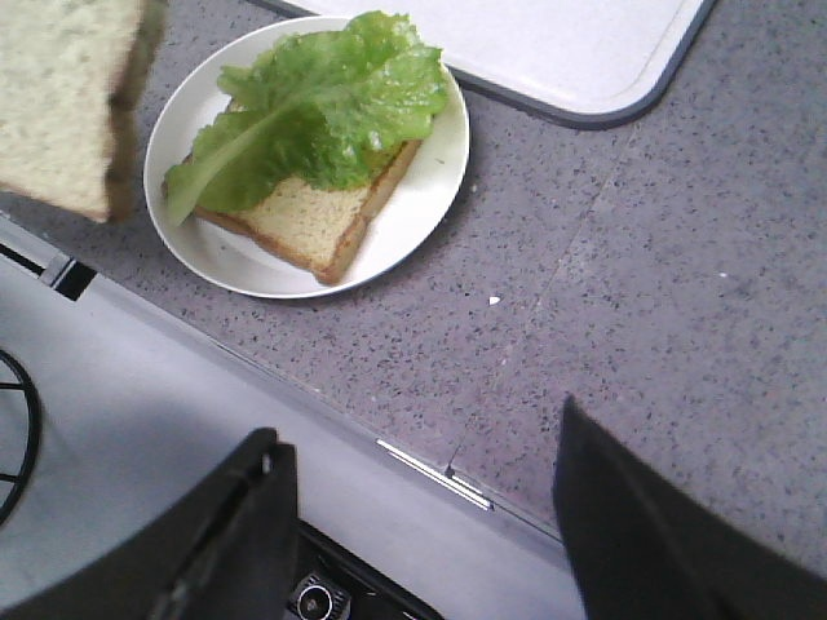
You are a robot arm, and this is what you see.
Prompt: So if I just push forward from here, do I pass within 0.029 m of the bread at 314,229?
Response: No

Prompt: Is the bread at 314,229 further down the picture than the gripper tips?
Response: No

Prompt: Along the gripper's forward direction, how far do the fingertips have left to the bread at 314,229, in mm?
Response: Roughly 223 mm

